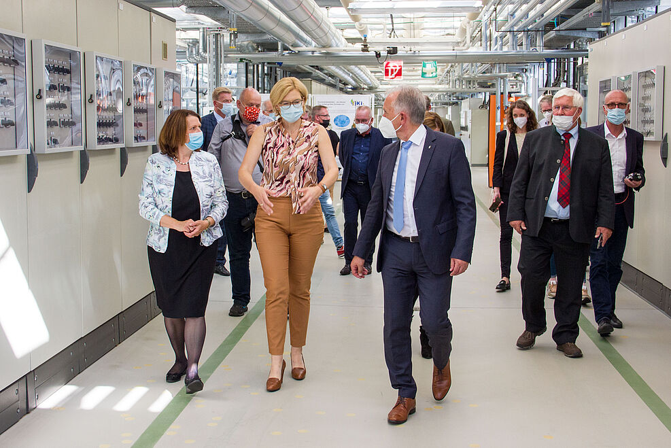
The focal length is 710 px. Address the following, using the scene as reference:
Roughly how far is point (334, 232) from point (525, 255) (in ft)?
10.6

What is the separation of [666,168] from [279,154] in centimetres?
310

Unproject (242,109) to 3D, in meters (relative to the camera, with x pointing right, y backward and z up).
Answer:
(-0.62, -4.71, 0.76)

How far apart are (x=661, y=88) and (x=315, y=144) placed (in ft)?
9.67

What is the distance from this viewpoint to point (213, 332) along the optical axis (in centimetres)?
473

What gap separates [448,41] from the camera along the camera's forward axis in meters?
14.7

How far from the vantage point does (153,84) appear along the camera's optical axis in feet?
16.3

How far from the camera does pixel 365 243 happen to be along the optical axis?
3.31m

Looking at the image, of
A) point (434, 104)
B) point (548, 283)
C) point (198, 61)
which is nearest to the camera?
point (548, 283)

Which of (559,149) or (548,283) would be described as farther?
(548,283)

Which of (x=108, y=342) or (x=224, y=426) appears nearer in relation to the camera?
(x=224, y=426)

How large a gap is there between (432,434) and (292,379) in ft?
3.17

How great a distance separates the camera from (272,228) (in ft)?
11.9

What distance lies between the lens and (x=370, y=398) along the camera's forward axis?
3.57m

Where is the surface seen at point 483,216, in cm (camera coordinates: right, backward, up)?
(227, -1090, 11)

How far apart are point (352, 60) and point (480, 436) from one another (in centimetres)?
1109

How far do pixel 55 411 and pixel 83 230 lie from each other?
104cm

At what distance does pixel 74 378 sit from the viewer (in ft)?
12.4

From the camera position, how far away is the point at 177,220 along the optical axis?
3.55 meters

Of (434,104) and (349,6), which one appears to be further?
(434,104)

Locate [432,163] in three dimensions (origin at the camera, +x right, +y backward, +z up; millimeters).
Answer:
(427, -3133, 267)

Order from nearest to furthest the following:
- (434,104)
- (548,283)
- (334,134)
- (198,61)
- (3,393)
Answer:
(3,393) → (548,283) → (334,134) → (198,61) → (434,104)

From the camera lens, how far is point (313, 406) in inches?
136
